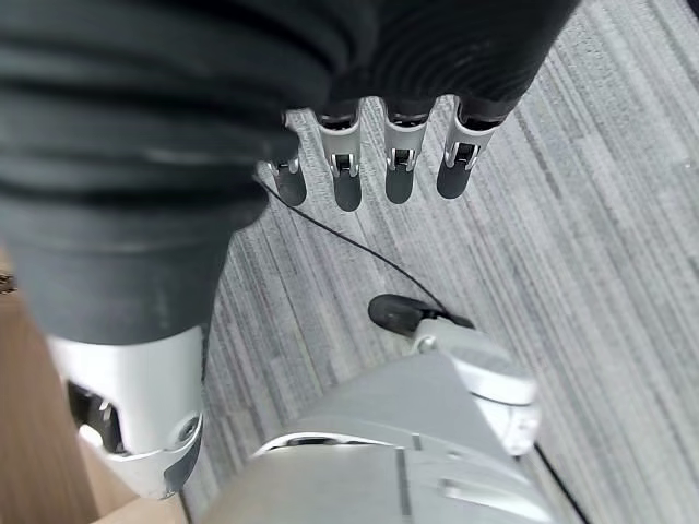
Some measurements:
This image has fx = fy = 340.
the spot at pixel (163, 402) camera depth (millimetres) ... 73
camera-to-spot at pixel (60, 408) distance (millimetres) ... 659
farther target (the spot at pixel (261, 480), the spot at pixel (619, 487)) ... spot at pixel (619, 487)
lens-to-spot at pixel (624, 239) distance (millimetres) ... 558
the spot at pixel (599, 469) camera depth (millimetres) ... 533
